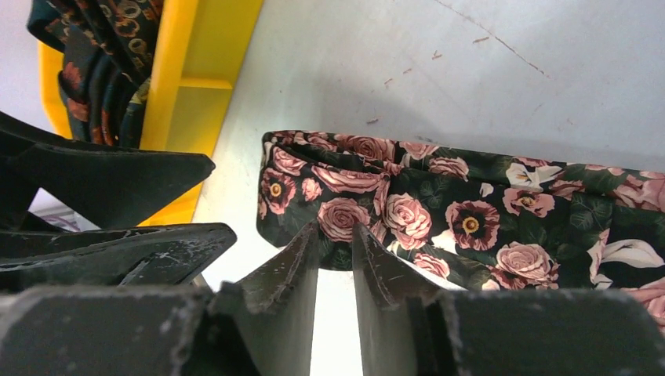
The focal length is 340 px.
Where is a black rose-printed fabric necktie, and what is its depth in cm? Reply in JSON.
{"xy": [511, 222], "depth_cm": 13.3}
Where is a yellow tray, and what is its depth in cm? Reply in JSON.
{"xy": [206, 27], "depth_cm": 19.1}
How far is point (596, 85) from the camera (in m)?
0.12
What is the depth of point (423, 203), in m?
0.16
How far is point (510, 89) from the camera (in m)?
0.13
